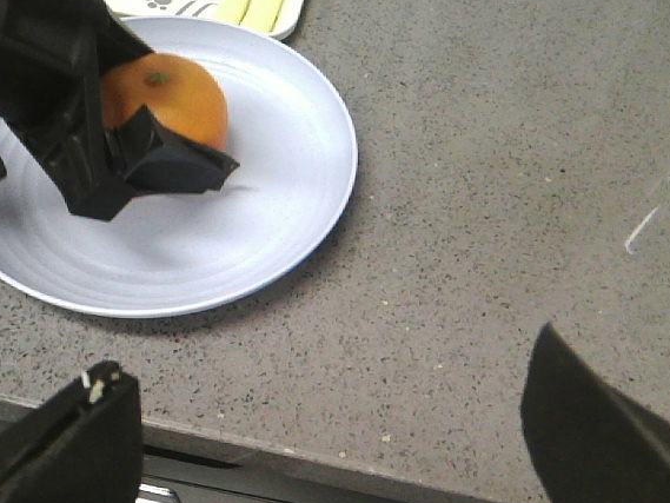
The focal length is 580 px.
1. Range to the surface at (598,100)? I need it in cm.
43.6 cm.
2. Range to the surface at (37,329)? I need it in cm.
28.9 cm.
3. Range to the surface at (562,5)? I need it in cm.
50.2 cm.
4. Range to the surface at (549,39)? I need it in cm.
47.2 cm.
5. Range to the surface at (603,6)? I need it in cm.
50.8 cm.
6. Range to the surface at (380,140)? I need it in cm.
38.9 cm.
